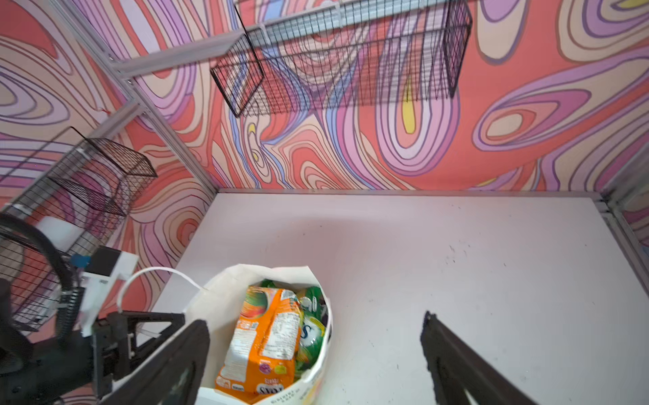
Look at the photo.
Is the white paper bag @ (217,302) farther from the left or right edge of the photo?
Right
Suppose you stand behind the camera facing the same way. Which shoulder, left or right, is the white paper bag @ (217,302) closer to?
Left
When the gripper slides sideways to push the orange snack packet @ (258,372), which side of the gripper trails, left or right, from the camera's view?
Right
